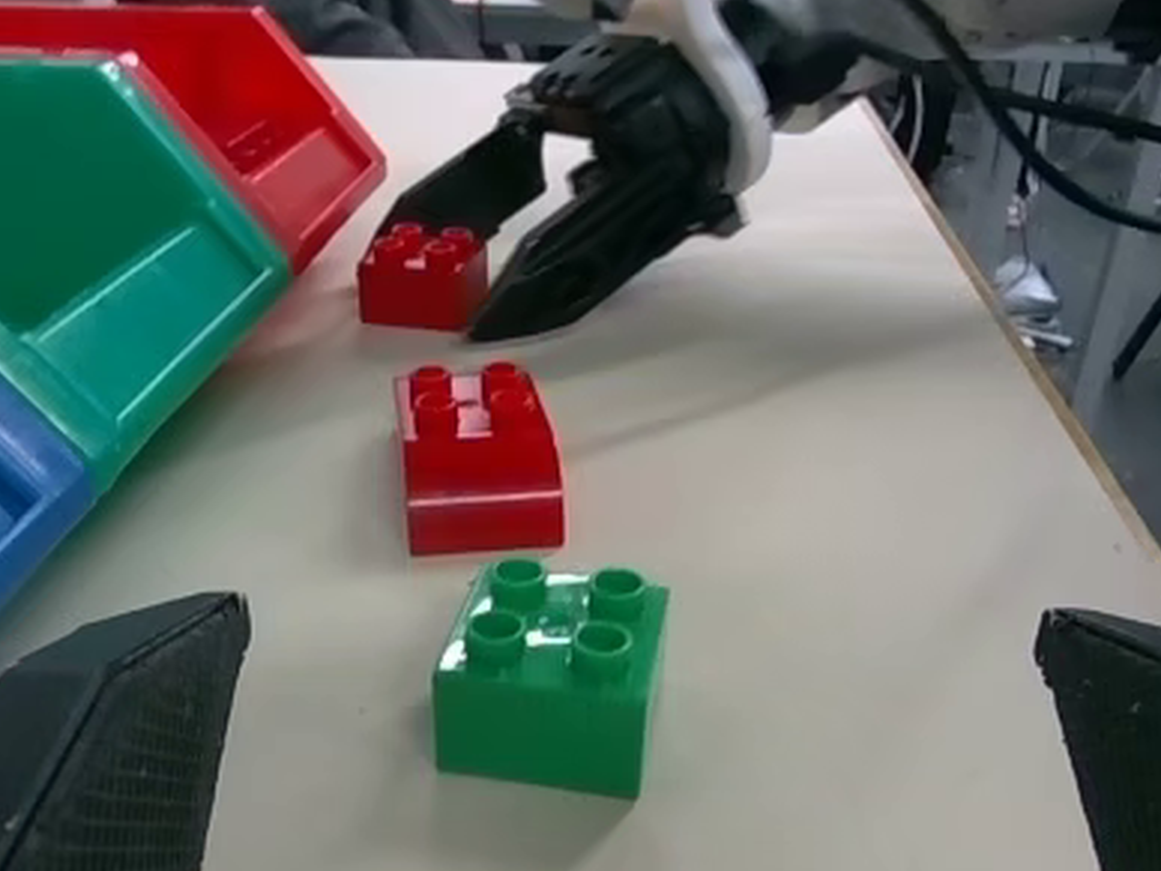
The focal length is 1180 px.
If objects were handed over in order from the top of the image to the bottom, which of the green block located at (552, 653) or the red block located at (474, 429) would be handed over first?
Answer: the red block
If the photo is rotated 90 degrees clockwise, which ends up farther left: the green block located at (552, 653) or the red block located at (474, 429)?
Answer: the green block
